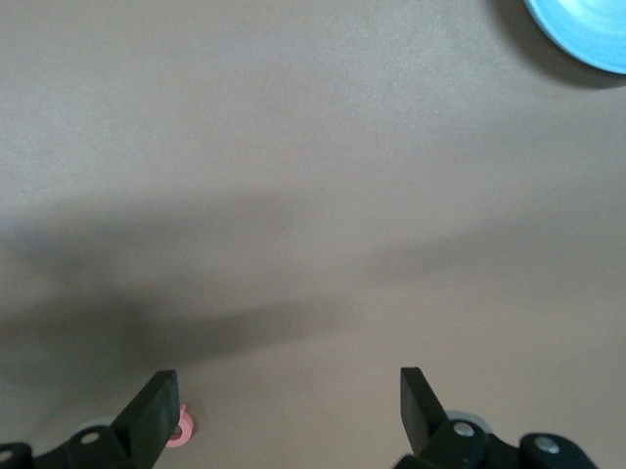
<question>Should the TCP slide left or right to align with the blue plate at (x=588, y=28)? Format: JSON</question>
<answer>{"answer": "right"}</answer>
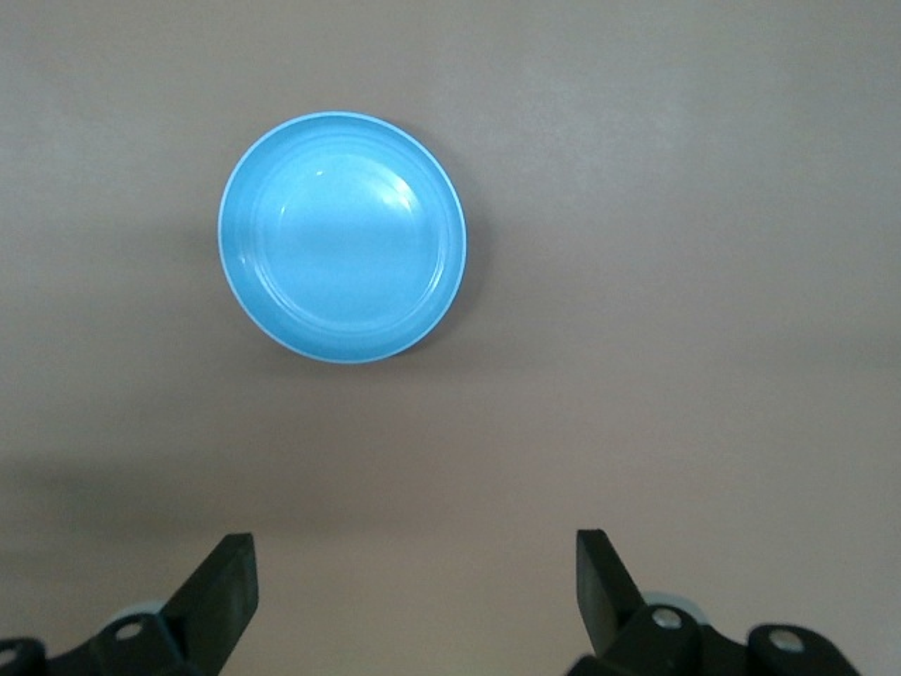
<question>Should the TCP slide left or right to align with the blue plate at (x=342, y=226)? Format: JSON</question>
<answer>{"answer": "left"}</answer>
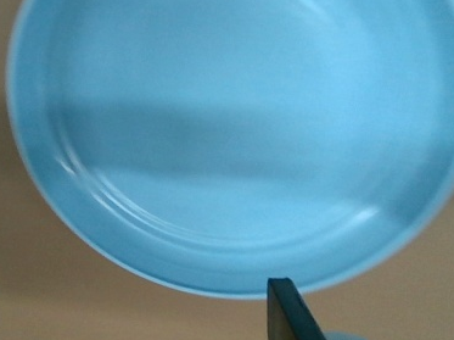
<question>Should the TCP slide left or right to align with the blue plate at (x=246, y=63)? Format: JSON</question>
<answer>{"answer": "right"}</answer>
